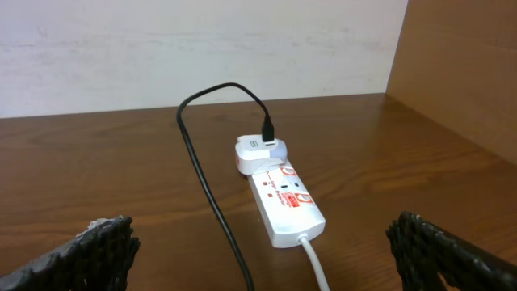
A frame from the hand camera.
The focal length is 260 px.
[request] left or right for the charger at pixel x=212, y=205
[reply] Left
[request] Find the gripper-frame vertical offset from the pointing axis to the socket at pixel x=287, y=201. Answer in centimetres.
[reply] Down 11.5 centimetres
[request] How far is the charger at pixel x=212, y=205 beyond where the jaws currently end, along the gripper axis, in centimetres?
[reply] 19.3 centimetres
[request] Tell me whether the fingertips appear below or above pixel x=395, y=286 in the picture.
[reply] Above
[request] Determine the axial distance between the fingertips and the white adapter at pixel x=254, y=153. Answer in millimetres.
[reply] 241 millimetres
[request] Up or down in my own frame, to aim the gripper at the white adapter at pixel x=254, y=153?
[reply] Down
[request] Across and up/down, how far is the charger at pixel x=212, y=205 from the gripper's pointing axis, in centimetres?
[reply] Left 5.6 centimetres and down 13.3 centimetres
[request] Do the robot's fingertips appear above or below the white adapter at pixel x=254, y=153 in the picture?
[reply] Below
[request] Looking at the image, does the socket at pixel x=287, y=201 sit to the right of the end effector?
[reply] Yes
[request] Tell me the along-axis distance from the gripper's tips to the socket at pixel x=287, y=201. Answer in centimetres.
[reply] 17.7 centimetres
